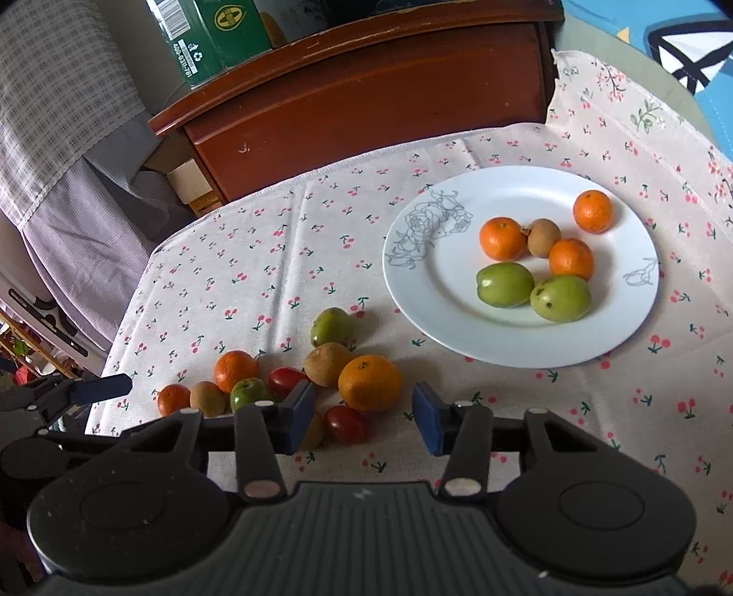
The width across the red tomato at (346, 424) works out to 23 millimeters.
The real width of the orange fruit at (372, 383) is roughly 34 millimeters.
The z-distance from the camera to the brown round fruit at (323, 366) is 194 millimeters.
